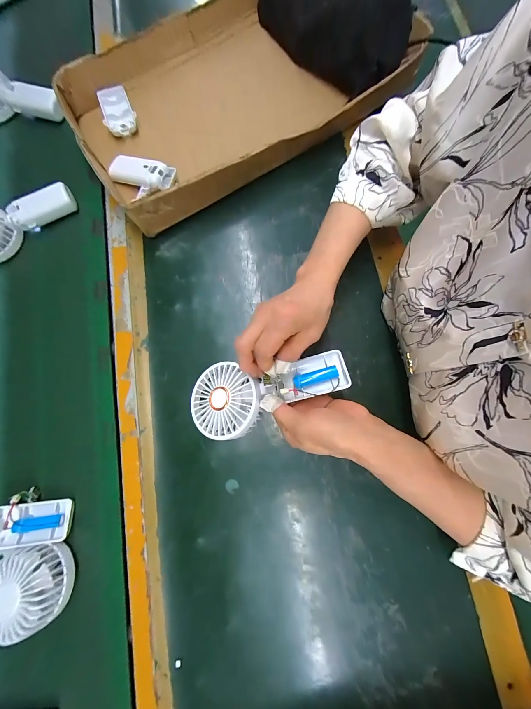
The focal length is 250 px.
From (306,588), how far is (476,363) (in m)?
0.30

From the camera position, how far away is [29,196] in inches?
15.25

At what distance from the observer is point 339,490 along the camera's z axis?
0.30 meters

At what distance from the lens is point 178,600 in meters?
0.29

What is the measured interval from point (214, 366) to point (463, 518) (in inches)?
11.23

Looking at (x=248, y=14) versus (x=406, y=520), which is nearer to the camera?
(x=406, y=520)

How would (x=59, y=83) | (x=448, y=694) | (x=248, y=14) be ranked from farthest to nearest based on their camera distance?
(x=248, y=14) → (x=59, y=83) → (x=448, y=694)

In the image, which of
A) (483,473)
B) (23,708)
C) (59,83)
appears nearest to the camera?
(483,473)

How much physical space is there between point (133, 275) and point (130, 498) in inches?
12.18

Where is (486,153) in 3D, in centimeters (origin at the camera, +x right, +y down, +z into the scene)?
(16.2, -14.7, 18.3)

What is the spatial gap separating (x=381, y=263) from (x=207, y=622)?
0.50 meters

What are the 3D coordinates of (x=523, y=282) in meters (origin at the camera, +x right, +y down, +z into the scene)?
(0.185, -0.052, 0.179)

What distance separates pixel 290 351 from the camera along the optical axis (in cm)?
25.5

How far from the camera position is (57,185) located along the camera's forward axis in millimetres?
389

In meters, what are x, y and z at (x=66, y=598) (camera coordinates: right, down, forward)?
(-0.231, 0.283, 0.290)

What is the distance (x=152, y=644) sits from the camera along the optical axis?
0.939 feet

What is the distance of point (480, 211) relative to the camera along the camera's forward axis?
0.663ft

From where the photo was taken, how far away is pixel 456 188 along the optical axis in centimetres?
20.6

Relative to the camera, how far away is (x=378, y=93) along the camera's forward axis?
0.38 m

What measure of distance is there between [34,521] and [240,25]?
2.796 ft

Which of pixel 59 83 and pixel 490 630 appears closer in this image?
pixel 490 630

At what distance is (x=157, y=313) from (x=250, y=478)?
0.26 m

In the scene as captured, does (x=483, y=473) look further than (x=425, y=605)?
No
